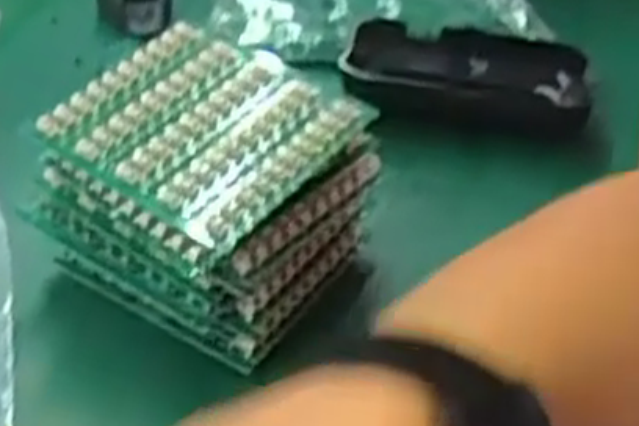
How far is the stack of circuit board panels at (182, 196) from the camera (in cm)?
40.5
